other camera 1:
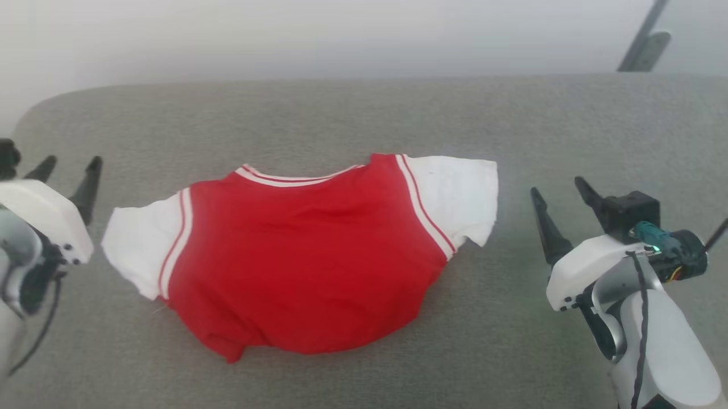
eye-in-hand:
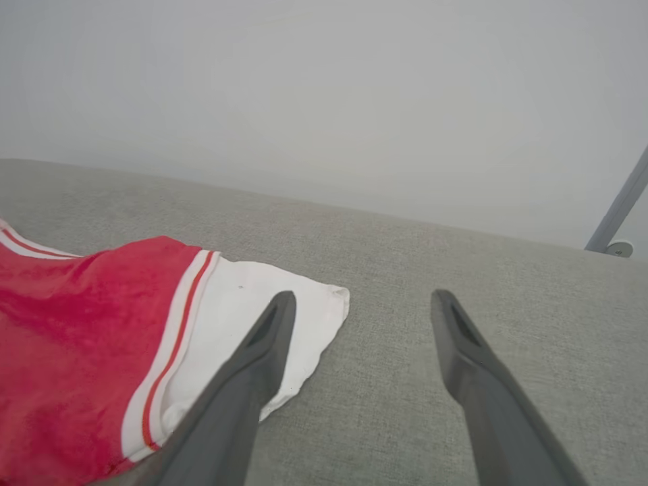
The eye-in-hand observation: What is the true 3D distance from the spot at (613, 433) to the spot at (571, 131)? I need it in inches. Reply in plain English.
My estimate is 13.7 inches.
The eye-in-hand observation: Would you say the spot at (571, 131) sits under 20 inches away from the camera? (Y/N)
Y
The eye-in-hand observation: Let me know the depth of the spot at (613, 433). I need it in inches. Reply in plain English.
Depth: 6.9 inches.
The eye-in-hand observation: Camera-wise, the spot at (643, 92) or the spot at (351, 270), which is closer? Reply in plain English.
The nearer one is the spot at (351, 270).
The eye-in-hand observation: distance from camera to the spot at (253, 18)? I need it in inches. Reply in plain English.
Roughly 16.1 inches from the viewpoint.
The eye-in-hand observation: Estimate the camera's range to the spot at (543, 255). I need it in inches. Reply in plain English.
Approximately 12.3 inches.
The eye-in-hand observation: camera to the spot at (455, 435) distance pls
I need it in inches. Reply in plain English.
Estimated at 7.0 inches.
